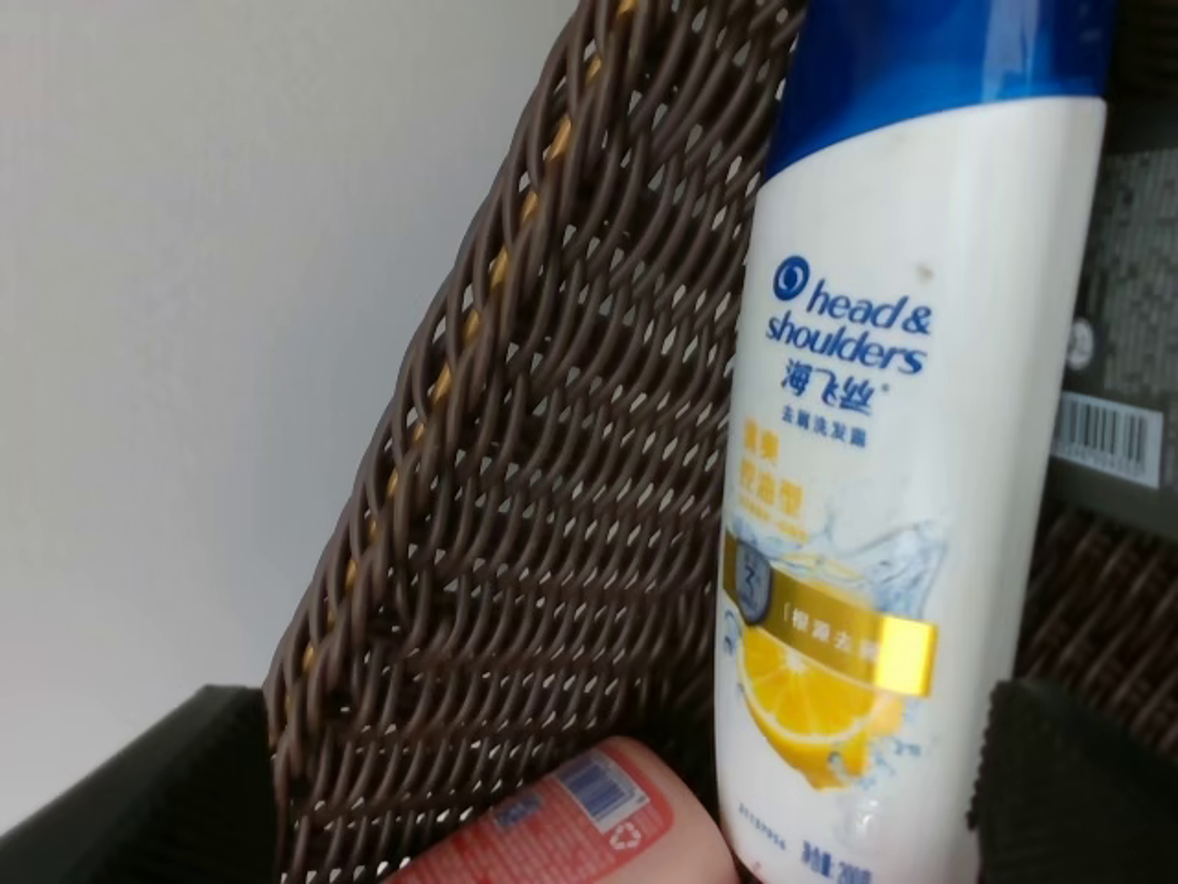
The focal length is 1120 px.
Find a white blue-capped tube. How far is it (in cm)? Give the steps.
Position in the image: (882, 479)
Edge pixels: (732, 406), (1046, 460)
Size in pixels = sqrt((1046 - 732)**2 + (460 - 406)**2) = 319 px
Physical size ~ 5.5 cm
Depth = focal length * physical size / size in pixels = 1120 * 5.5 / 319 = 19.3 cm
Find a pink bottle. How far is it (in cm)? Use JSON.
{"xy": [591, 820], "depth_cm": 22.9}
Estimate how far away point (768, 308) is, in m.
0.196
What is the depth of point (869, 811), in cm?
19.5
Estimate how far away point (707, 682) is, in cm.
26.2
